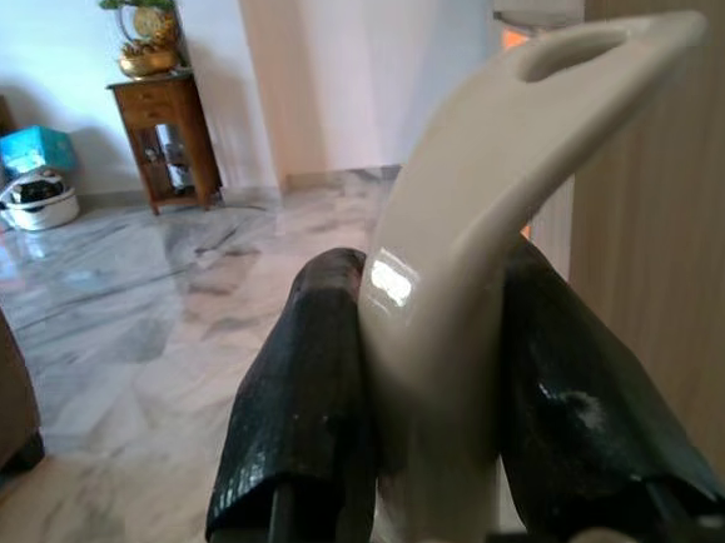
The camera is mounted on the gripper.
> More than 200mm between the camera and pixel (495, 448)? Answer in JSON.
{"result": false}
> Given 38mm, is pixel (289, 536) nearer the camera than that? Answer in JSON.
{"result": false}
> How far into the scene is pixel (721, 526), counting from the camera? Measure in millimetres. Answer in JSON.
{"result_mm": 83}
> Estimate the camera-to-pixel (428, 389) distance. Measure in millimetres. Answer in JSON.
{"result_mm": 66}
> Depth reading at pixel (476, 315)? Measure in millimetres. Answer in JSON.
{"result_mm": 62}
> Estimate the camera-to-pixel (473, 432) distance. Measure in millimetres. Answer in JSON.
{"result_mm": 70}
